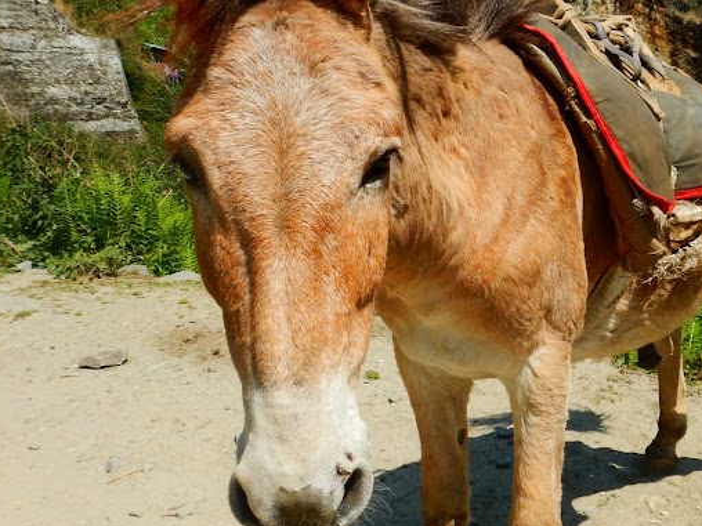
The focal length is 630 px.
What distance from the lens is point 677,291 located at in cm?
274

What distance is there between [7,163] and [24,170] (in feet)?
1.06

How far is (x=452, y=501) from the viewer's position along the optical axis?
2.69m

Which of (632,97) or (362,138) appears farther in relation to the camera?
(632,97)

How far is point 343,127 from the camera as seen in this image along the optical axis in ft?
4.75

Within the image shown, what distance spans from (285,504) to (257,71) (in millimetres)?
955

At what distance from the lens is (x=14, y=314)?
6707mm

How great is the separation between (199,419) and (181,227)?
4413 millimetres

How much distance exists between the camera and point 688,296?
9.17 feet

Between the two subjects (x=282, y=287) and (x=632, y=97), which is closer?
(x=282, y=287)

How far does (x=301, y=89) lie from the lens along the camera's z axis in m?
1.47

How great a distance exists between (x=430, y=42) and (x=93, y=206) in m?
7.44

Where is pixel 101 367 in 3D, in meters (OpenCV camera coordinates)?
(-2.01, 0.85, 5.68)

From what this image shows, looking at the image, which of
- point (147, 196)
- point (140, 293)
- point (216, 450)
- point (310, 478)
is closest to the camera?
point (310, 478)

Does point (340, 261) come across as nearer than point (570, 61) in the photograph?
Yes

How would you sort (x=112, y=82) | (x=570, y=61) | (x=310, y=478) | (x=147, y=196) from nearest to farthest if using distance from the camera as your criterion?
(x=310, y=478)
(x=570, y=61)
(x=147, y=196)
(x=112, y=82)

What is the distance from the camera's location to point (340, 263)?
144cm

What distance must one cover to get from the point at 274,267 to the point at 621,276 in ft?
5.81

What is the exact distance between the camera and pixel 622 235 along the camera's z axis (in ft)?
7.99

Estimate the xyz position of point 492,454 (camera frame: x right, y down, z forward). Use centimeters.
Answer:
(97, 129, 424)

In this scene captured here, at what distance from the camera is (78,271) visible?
7.81m

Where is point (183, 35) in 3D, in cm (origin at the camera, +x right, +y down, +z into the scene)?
(-46, -65, 185)

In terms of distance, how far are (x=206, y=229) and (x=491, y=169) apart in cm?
96
